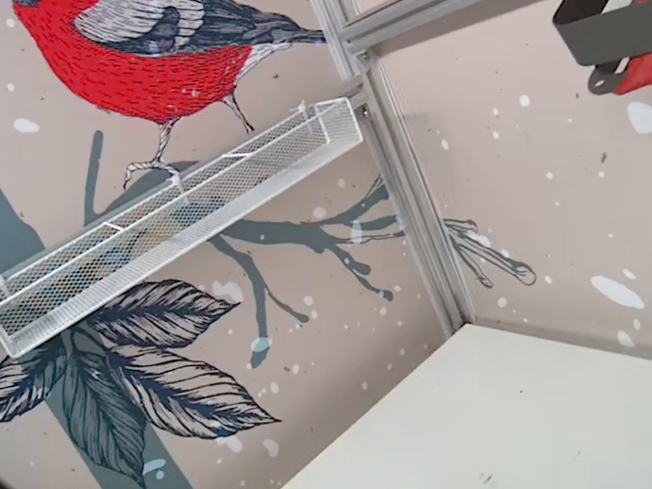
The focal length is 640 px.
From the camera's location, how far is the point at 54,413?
27.78 inches

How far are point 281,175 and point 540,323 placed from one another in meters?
0.399

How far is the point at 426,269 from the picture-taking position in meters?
0.960

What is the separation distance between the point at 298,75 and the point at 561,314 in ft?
1.482

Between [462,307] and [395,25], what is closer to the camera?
[395,25]

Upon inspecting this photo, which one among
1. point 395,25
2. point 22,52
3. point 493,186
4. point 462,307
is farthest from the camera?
point 462,307

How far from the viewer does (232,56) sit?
0.809 m

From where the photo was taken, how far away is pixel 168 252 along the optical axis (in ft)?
2.263

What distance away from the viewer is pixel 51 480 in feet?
2.309

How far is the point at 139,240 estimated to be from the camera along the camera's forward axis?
70.3 centimetres

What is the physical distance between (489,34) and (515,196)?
188 mm

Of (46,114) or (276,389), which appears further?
(276,389)

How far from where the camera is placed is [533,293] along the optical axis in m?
0.846

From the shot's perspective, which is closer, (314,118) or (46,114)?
(46,114)

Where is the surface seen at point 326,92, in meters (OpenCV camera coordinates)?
(0.001, -0.187, 0.875)

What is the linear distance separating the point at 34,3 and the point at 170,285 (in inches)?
12.61

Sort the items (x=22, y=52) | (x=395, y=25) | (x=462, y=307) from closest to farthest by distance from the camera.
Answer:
1. (x=22, y=52)
2. (x=395, y=25)
3. (x=462, y=307)

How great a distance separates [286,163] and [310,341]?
0.781ft

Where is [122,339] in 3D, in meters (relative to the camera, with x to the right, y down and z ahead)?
(-0.240, 0.107, 0.743)

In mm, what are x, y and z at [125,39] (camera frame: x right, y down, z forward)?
(-229, -216, 743)

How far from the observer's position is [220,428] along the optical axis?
805 millimetres

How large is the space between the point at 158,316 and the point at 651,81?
1.852ft

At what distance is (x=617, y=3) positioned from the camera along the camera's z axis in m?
0.485
